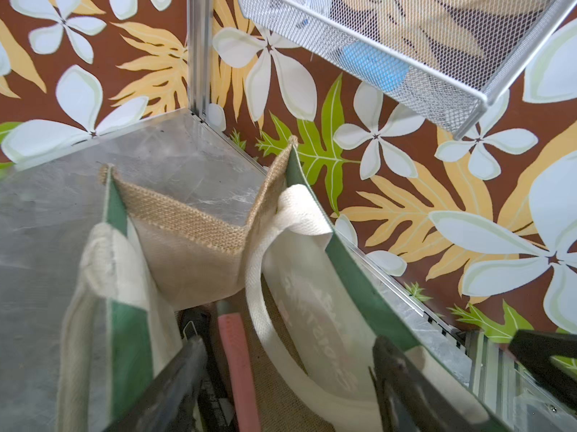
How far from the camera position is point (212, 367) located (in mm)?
280

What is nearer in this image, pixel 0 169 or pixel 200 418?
pixel 200 418

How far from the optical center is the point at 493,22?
24.4cm

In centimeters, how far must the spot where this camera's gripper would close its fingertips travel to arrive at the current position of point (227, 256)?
9.2

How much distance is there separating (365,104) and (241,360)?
36.3 centimetres

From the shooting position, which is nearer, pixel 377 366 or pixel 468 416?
pixel 377 366

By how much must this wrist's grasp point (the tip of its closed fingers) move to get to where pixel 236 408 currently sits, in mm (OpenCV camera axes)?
(-55, 144, 165)

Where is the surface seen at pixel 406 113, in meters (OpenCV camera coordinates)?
(0.163, -0.133, 0.334)

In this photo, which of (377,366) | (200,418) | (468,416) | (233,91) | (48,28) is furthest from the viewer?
(233,91)

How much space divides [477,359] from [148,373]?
51.7 centimetres

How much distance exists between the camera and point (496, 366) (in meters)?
0.419

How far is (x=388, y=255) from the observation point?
487 millimetres

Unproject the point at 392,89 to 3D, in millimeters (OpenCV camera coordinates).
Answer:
(94, -108, 219)

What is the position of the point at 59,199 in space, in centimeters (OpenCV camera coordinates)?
(-33.0, -2.2, 34.8)

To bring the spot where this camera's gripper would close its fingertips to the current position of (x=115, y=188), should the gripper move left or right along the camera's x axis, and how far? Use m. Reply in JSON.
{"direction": "left", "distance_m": 0.102}

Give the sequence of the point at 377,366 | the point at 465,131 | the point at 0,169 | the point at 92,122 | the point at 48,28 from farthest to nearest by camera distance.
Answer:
the point at 92,122 > the point at 0,169 > the point at 48,28 > the point at 465,131 > the point at 377,366

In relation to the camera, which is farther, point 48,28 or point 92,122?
point 92,122

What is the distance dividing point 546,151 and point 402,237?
218 millimetres

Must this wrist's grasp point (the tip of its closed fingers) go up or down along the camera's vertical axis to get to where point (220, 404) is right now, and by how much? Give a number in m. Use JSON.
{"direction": "down", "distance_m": 0.141}

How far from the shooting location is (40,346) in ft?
0.848

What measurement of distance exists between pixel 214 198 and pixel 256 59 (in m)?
0.251

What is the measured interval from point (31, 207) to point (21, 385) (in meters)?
0.211

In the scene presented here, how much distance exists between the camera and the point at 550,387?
0.128 m

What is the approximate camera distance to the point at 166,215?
0.152 metres

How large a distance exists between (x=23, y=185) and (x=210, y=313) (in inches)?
12.69

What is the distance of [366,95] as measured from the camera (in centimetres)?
35.3

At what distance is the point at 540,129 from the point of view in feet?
0.865
